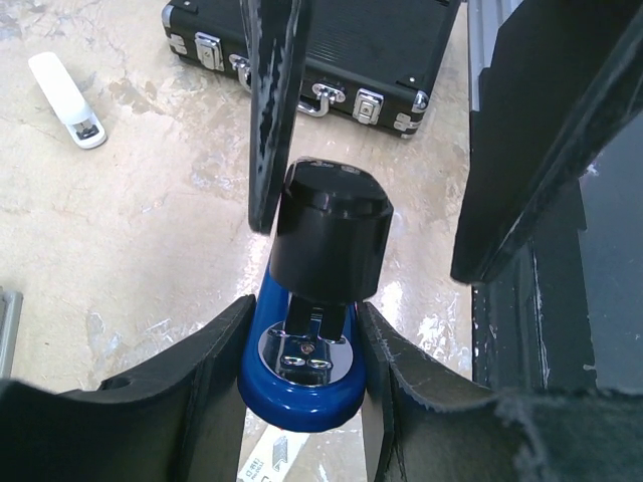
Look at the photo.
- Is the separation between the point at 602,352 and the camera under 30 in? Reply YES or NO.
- YES
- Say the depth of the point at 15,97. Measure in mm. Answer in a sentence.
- The point at 15,97 has a depth from the camera of 412 mm.
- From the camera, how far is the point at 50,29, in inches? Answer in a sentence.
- The point at 50,29 sits 18 in from the camera.
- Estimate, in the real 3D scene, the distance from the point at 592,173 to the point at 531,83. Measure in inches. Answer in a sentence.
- The distance from the point at 592,173 to the point at 531,83 is 18 in.
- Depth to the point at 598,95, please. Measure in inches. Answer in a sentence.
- The z-distance from the camera to the point at 598,95 is 3 in.
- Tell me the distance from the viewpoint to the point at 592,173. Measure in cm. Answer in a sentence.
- The range from the camera to the point at 592,173 is 45 cm.
